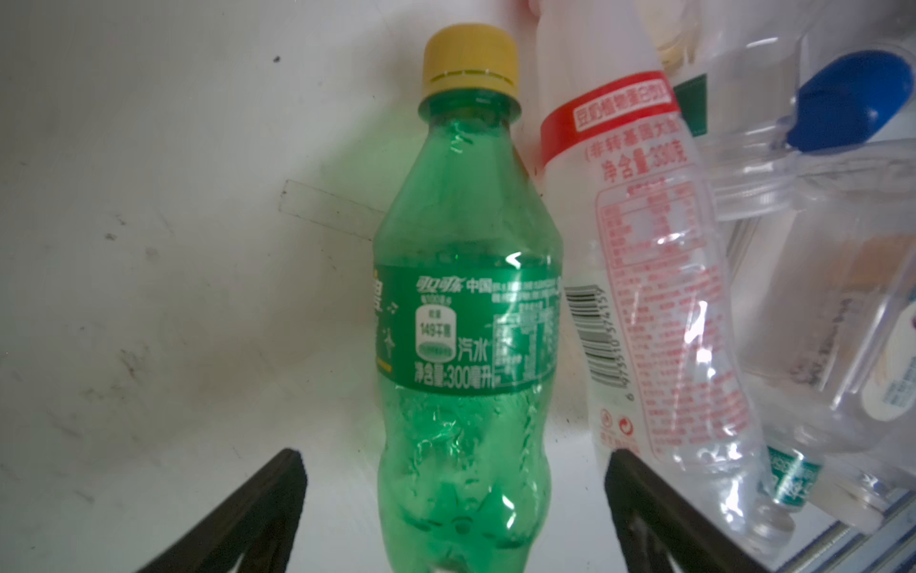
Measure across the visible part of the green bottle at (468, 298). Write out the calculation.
True span ≈ 5.3 cm
Opposite edges: (375, 298), (559, 298)
Span in pixels = 559 − 375 = 184 px
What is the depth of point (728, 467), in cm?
10.0
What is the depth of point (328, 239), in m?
0.126
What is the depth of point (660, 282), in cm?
9.7
